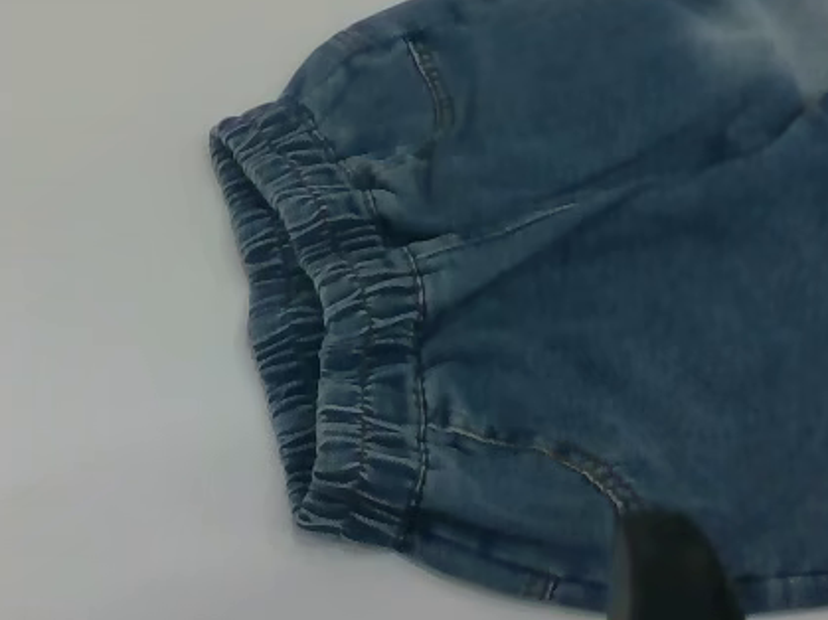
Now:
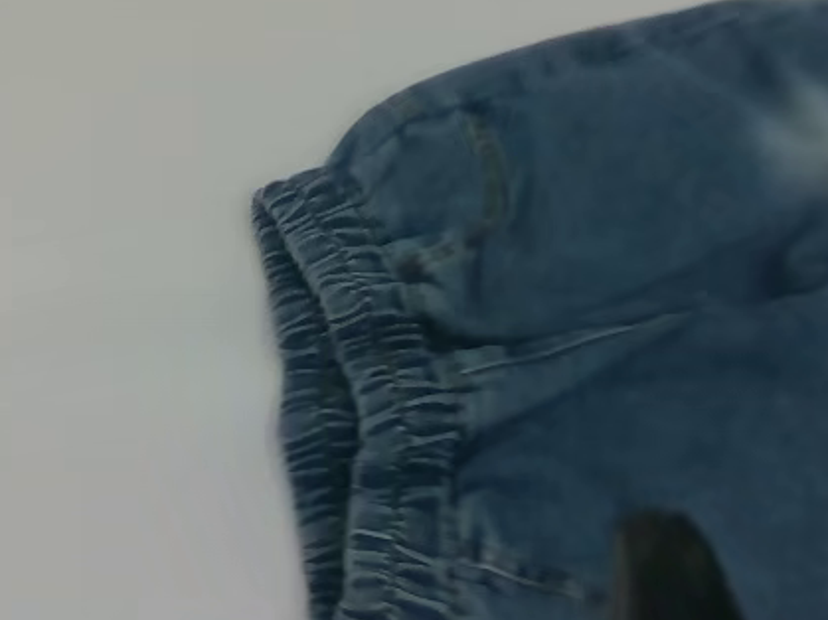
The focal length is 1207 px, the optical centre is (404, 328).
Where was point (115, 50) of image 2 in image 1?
[72, 23]
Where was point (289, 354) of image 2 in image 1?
[254, 267]
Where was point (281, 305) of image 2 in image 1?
[243, 224]
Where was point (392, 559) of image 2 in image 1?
[362, 429]
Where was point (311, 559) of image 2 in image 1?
[286, 445]
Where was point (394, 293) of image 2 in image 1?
[349, 199]
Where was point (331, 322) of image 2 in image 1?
[290, 232]
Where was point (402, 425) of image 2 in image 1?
[363, 310]
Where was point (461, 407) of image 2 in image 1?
[420, 289]
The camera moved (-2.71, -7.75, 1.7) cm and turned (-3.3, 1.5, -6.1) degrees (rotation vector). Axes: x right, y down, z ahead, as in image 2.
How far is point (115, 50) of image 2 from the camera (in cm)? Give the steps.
In image 1: (72, 23)
Lens distortion: small
Corrected for the turn = (72, 23) rotated by (3.3, -1.5, 6.1) degrees = (71, -91)
Disparity in y = -91 - 50 = -141 px
Pixels from centre = -91 - 328 = -419 px
Depth = (focal length * move down - pixels from centre * move ahead) / disparity = (1207 * (-7.75) - (-419) * 1.7) / (-141) = (-9354.25 - (-712.3)) / (-141) = -8641.95 / (-141) = 61.3 cm
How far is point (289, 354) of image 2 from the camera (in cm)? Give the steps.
In image 1: (254, 267)
Lens distortion: small
Corrected for the turn = (254, 267) rotated by (3.3, -1.5, 6.1) degrees = (232, 179)
Disparity in y = 179 - 354 = -175 px
Pixels from centre = 179 - 328 = -149 px
Depth = (focal length * move down - pixels from centre * move ahead) / disparity = (1207 * (-7.75) - (-149) * 1.7) / (-175) = (-9354.25 - (-253.3)) / (-175) = -9100.95 / (-175) = 52.0 cm
